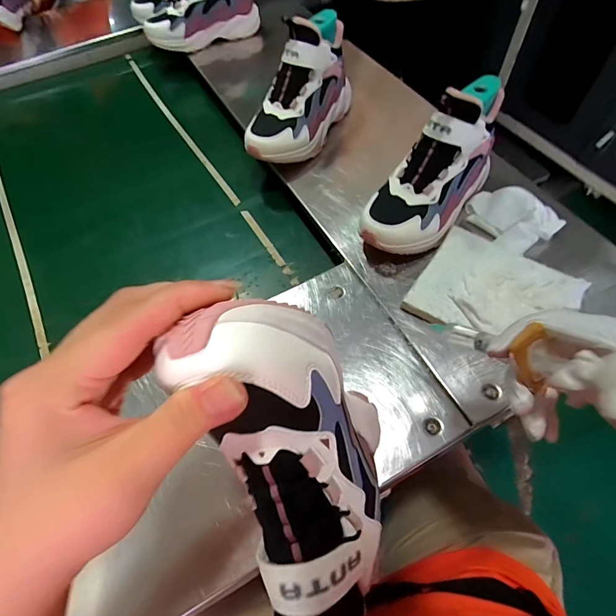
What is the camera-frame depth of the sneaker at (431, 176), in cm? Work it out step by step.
Edges: (499, 78), (380, 251)
Actual size parallel to the image plane ≈ 25.0 cm
Apparent size = √((499 − 380)² + (251 − 78)²) = 210 px
Focal length ≈ 370 px
Distance = focal length × actual size ÷ apparent size = 370 × 25.0 ÷ 210 = 44.0 cm
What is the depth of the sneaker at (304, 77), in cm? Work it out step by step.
Edges: (332, 9), (279, 164)
Actual size parallel to the image plane ≈ 23.7 cm
Apparent size = √((332 − 279)² + (164 − 9)²) = 164 px
Distance = focal length × actual size ÷ apparent size = 370 × 23.7 ÷ 164 = 53.5 cm
